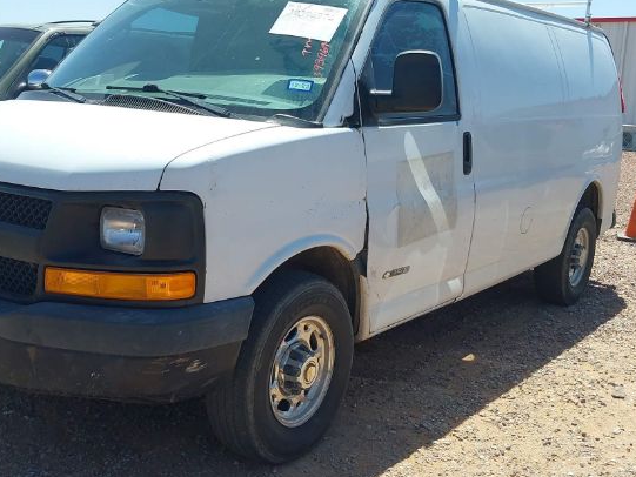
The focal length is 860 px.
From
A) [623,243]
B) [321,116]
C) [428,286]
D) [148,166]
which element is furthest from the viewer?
[623,243]

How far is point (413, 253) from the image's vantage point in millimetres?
4447

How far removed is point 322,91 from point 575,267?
4.06m

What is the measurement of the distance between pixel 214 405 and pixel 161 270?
0.75 metres

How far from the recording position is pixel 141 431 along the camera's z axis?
162 inches

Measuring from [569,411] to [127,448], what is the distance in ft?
8.17

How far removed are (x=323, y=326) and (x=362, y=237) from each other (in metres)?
0.45

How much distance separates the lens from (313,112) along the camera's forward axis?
12.6 feet

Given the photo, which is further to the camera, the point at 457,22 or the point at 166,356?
the point at 457,22

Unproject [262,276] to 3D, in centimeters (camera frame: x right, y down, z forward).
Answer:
(-23, 16, 349)

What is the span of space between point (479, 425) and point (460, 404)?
0.91ft

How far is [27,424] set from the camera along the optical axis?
13.4 feet

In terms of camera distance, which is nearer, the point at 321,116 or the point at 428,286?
the point at 321,116

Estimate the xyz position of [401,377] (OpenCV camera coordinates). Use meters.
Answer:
(0.50, 0.84, 5.21)

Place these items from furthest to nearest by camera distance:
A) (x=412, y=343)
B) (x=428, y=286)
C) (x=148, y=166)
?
1. (x=412, y=343)
2. (x=428, y=286)
3. (x=148, y=166)

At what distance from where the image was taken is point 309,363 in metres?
3.90

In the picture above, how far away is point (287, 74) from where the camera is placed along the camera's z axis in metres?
3.98

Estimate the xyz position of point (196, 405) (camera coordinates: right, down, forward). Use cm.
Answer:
(-63, 87, 444)

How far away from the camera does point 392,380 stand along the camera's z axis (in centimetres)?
515

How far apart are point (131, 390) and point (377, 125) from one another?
1750 mm

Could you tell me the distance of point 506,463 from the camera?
13.8 ft

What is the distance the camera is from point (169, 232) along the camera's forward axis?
3.14 meters
